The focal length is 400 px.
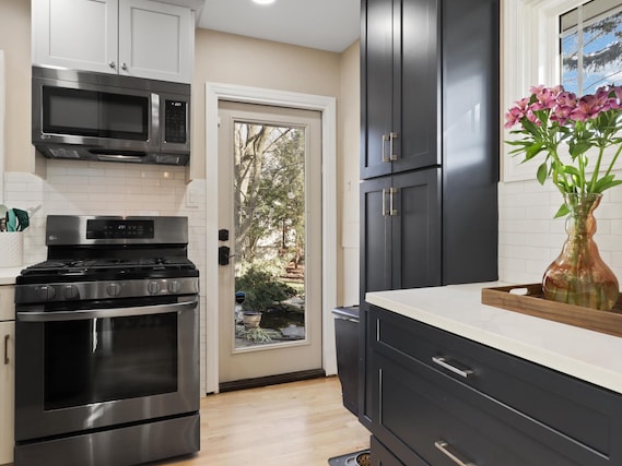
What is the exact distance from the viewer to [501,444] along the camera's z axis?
2.73 ft

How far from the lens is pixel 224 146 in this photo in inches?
117

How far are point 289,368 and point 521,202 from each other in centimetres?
222

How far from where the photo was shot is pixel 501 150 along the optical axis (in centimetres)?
168

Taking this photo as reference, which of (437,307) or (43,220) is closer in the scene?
(437,307)

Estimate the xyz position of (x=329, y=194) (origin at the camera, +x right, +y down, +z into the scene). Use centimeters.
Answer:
(14, -30, 320)

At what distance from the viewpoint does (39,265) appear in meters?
2.08

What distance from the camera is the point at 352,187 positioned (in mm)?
3056

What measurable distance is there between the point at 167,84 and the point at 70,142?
0.63 metres

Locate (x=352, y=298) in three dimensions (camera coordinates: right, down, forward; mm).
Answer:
(314, 498, 3077)

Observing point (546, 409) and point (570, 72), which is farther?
point (570, 72)

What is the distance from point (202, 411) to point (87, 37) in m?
2.32

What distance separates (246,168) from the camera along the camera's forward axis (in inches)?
121

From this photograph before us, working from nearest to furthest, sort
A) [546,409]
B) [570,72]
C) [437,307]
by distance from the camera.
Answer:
1. [546,409]
2. [437,307]
3. [570,72]

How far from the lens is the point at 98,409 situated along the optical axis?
193 cm

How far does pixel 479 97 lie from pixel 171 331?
1.80 m

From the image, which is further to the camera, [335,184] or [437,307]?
[335,184]

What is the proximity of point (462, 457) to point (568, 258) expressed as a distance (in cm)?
56

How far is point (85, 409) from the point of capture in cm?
191

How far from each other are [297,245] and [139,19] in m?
1.83

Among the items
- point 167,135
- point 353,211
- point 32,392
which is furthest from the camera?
point 353,211

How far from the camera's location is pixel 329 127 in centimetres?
319

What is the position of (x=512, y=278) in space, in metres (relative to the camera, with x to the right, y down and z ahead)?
(0.80, 0.18, 1.62)
